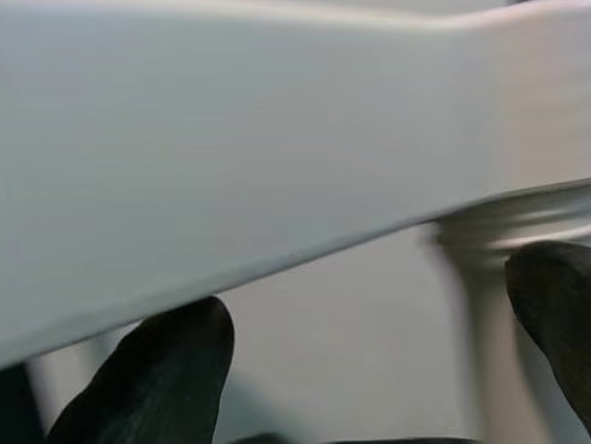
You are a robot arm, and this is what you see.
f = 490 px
How far back from the lens is the surface at (x=548, y=331)? Tell me briefly.
The camera is 81 millimetres from the surface at (x=548, y=331).
Compare the surface at (x=577, y=301) with the surface at (x=523, y=179): which one is closer to the camera? Tell me briefly.
The surface at (x=577, y=301) sits closer.
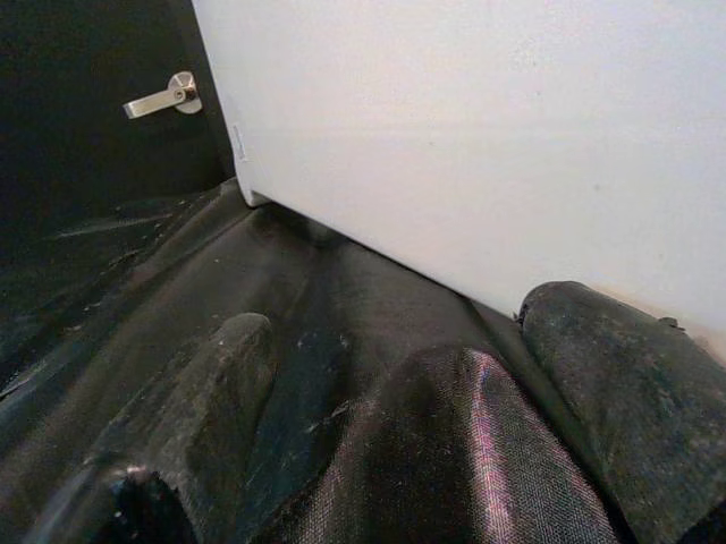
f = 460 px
How far back from the lens is the surface at (x=673, y=154)? Tell me briefly.
The camera is 98 millimetres from the surface at (x=673, y=154).
Compare the surface at (x=622, y=23) with the surface at (x=605, y=418): which one is closer to the camera? Tell me briefly.
The surface at (x=605, y=418) sits closer.
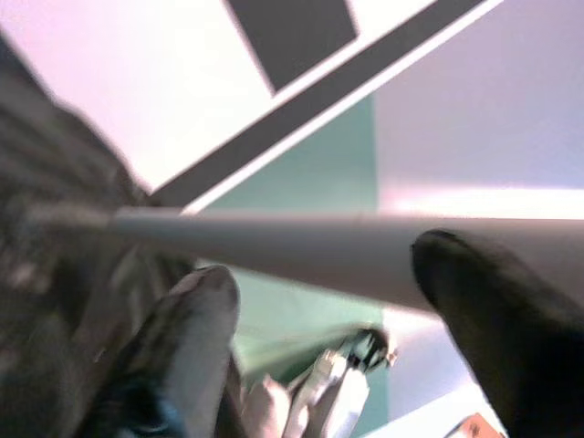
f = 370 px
How far back from the lens is the surface at (x=401, y=227)? Tell me briefly.
The camera is 123 millimetres from the surface at (x=401, y=227).
Compare the surface at (x=145, y=28) with the surface at (x=354, y=53): which one is closer to the camera? Tell me briefly.
The surface at (x=145, y=28) sits closer.
